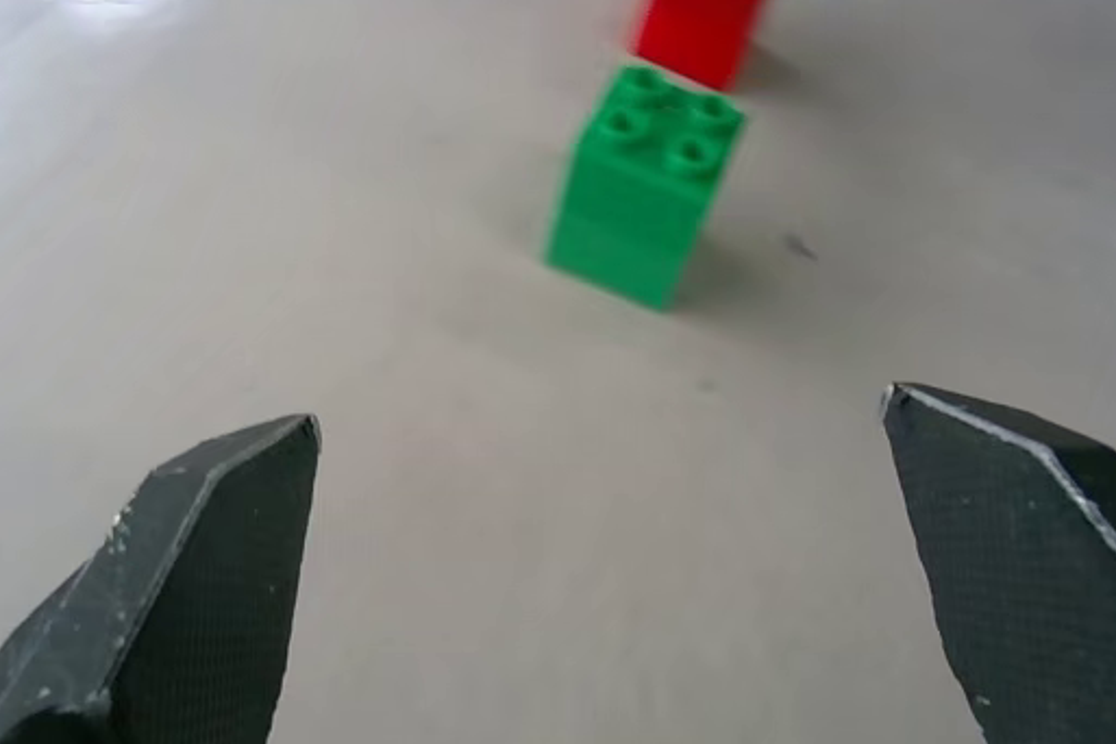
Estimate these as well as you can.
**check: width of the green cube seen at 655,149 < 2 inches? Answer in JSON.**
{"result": true}

